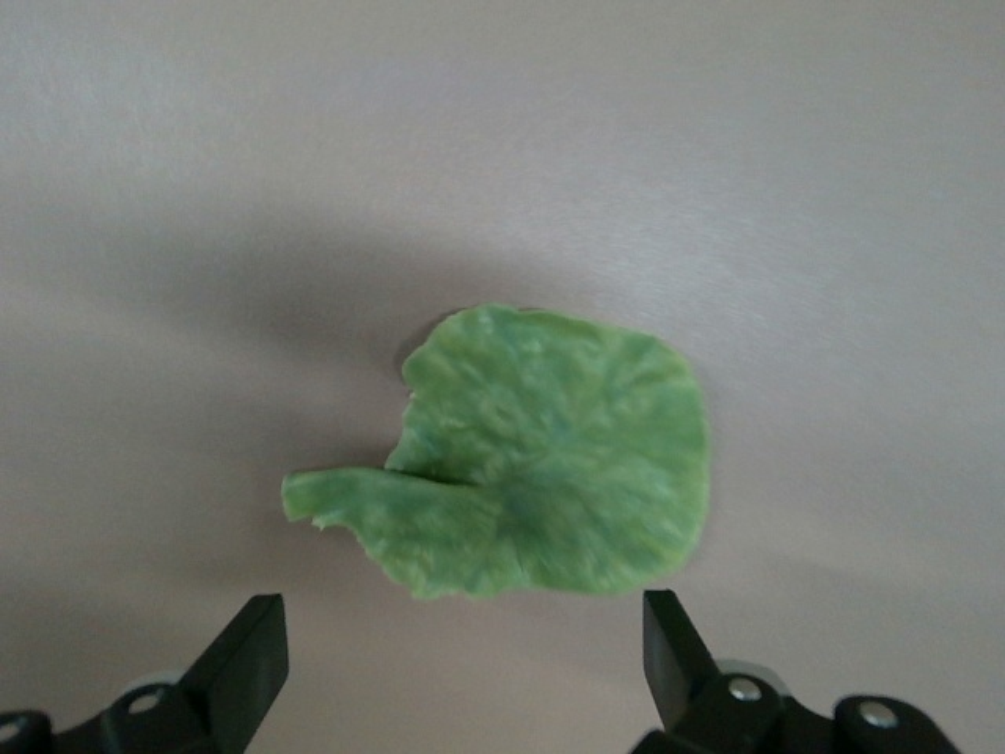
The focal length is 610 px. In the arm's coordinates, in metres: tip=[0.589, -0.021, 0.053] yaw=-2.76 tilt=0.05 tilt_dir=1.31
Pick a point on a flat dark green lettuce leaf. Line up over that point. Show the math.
Flat dark green lettuce leaf: pixel (526, 459)
Going straight down, the gripper lands at: (478, 527)
Offset right in the image: about 0.017 m
Offset up in the image: about 0.023 m
Image right, in the arm's axes = (cos(yaw), sin(yaw)) = (cos(-2.76), sin(-2.76)) = (-0.928, -0.372)
Image up, in the arm's axes = (-sin(yaw), cos(yaw)) = (0.372, -0.928)
Move = offset right * image right + offset up * image up = 0.017 * (-0.928, -0.372) + 0.023 * (0.372, -0.928) = (-0.007, -0.028) m
Goal = tip + move = (0.589, -0.021) + (-0.007, -0.028) = (0.582, -0.049) m
Distance to move = sqrt((-0.007)^2 + (-0.028)^2) = 0.029 m
Lined up already (within 0.02 m)? 0.029 >= 0.02, so no
